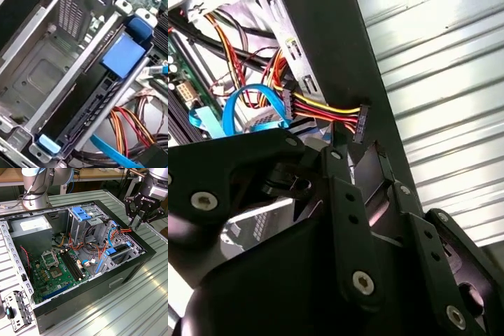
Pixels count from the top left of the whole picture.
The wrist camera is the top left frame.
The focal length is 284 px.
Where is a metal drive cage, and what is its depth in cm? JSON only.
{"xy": [32, 74], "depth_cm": 36.2}
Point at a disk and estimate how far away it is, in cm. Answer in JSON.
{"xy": [96, 102], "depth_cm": 21.0}
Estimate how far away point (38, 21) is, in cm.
19.5
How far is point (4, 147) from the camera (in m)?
0.196
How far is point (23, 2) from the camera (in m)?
0.189
